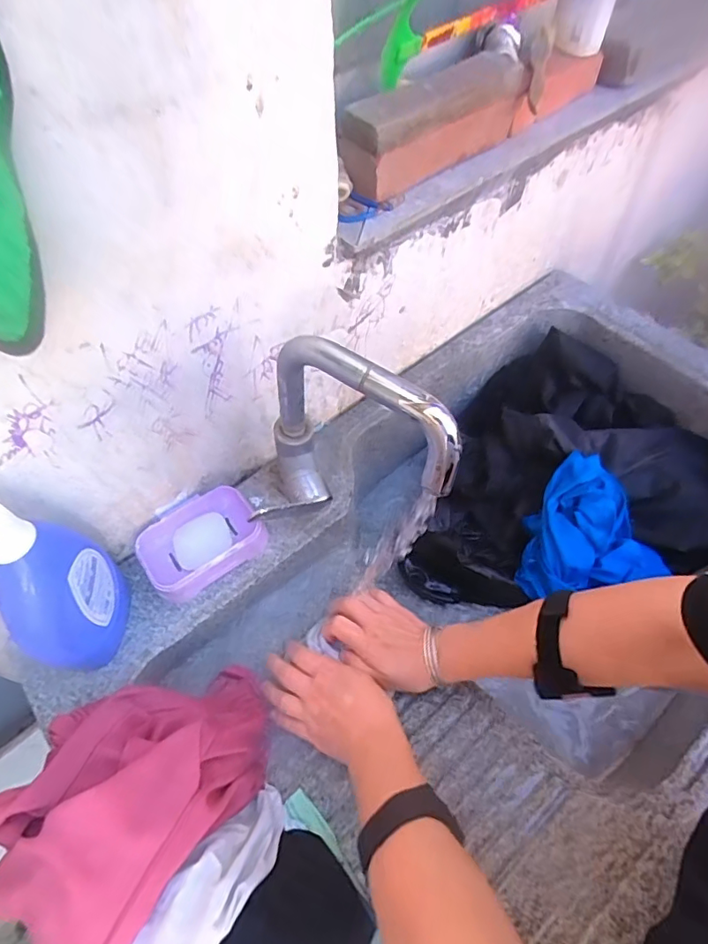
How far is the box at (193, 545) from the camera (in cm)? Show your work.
Edge pixels: (146, 575), (251, 505)
Actual span ≈ 13.6 cm
Span in pixels = √((251 - 146)² + (575 - 505)²) = 126 px
Focal length ≈ 520 px
Distance = focal length · actual span / span in pixels = 520 · 13.6 / 126 = 56.1 cm
